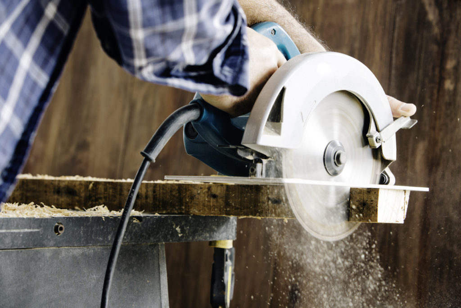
[request] Tell me the distance from the viewpoint to the wood offcut block. Measure in cm.
[reply] 71.9 cm
[request] Tell me the distance from the viewpoint to pixel x=31, y=255. Measure in cm.
[reply] 68.2 cm
[request] Tell me the distance from the viewpoint to the depth adjustment lever. Measure in cm.
[reply] 81.7 cm
[request] Tell me the distance from the viewpoint to the circular saw. Measure in cm.
[reply] 73.5 cm
